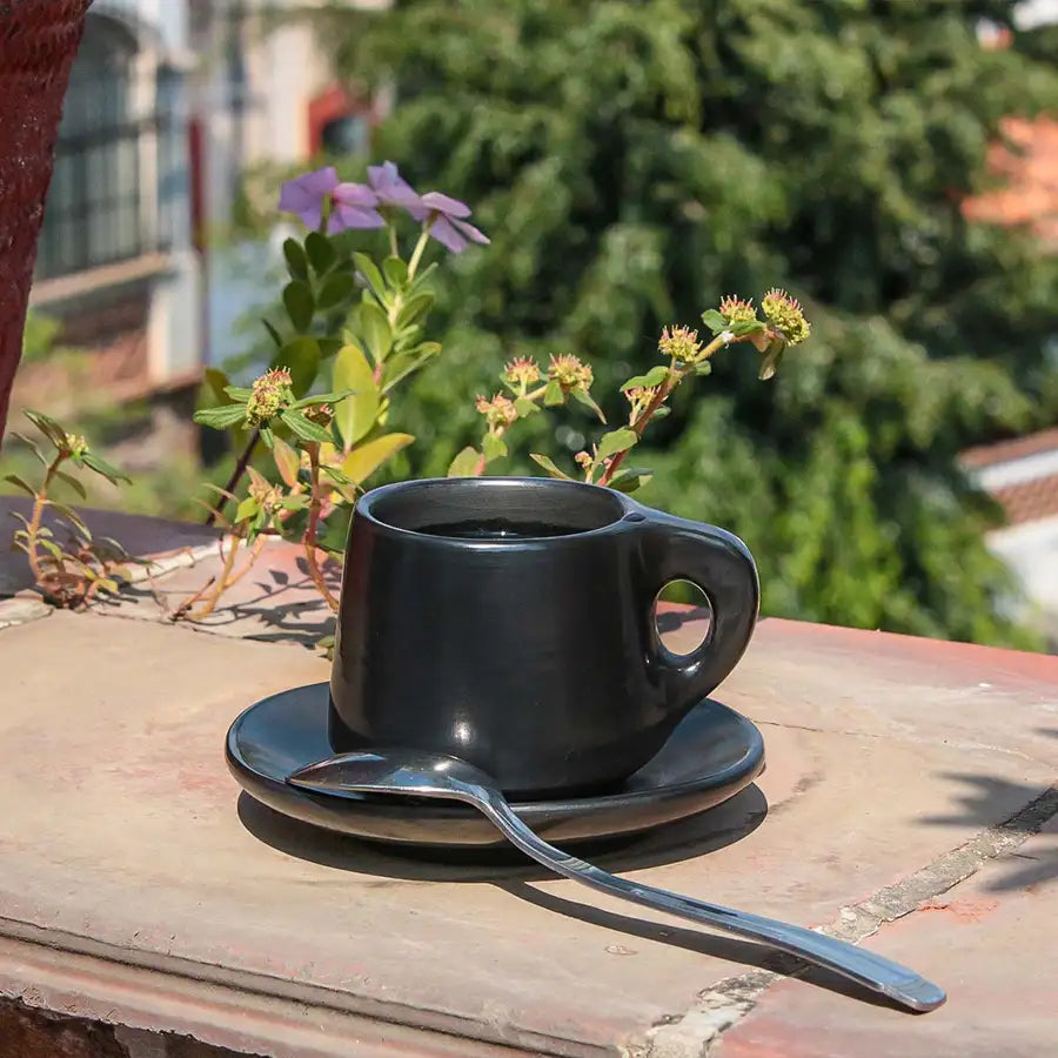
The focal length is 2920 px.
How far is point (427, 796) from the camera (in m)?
0.699
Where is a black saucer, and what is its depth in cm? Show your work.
Location: (446, 824)
Edges: (229, 768), (747, 782)
Span in the image = sqrt((747 - 229)^2 + (782 - 768)^2) = 518 px
Actual span: about 12.8 cm
Depth = focal length * actual span / span in the image = 2920 * 12.8 / 518 = 72.2 cm
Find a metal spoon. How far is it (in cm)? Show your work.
Location: (560, 862)
Edges: (301, 768), (941, 1003)
Span in the image = sqrt((941 - 301)^2 + (1003 - 768)^2) = 682 px
Actual span: about 15.9 cm
Depth = focal length * actual span / span in the image = 2920 * 15.9 / 682 = 68.1 cm
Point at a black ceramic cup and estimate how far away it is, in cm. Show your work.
Location: (527, 625)
Edges: (336, 633), (752, 625)
Span in the image = sqrt((752 - 336)^2 + (633 - 625)^2) = 416 px
Actual span: about 10.3 cm
Depth = focal length * actual span / span in the image = 2920 * 10.3 / 416 = 72.3 cm
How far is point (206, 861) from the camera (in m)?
0.729
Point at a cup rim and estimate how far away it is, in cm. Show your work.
Location: (479, 483)
Edges: (356, 509), (643, 509)
Span in the image = 643 - 356 = 287 px
Actual span: about 7.4 cm
Depth = focal length * actual span / span in the image = 2920 * 7.4 / 287 = 75.3 cm
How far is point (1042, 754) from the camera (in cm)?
82.2
